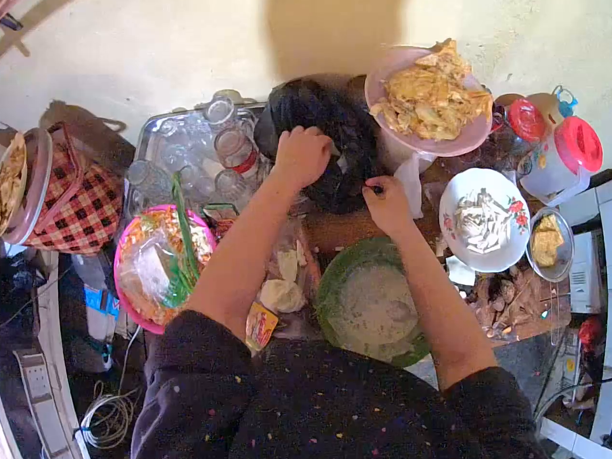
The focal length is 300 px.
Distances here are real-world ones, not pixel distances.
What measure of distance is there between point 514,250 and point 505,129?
0.291 m

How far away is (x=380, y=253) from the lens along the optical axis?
1.897 feet

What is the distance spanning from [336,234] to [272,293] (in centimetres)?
17.3

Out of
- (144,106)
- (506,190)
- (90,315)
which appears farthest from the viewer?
(90,315)

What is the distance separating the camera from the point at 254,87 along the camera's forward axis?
617 mm

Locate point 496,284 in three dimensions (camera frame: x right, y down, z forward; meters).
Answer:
(0.414, 0.123, 0.544)

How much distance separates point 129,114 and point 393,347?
0.879 m

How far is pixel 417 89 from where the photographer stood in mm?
390

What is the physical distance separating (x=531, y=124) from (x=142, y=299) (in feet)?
2.997

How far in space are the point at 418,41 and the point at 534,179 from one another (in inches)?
15.85

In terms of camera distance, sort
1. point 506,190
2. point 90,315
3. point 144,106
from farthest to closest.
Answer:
point 90,315, point 144,106, point 506,190

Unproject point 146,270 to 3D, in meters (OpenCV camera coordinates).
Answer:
(-0.302, 0.077, 0.495)

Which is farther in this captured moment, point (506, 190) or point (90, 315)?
point (90, 315)

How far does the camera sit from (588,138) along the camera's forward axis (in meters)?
0.367

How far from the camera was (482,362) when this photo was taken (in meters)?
0.299

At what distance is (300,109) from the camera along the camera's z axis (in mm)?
549

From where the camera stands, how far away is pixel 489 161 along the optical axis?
0.595 meters

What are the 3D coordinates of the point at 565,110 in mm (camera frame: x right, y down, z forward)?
(596, -280, 446)

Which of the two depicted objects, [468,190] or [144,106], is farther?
[144,106]

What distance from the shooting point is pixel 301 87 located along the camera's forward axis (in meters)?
0.547

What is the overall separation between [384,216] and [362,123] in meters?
0.203

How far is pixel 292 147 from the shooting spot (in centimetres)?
45.3
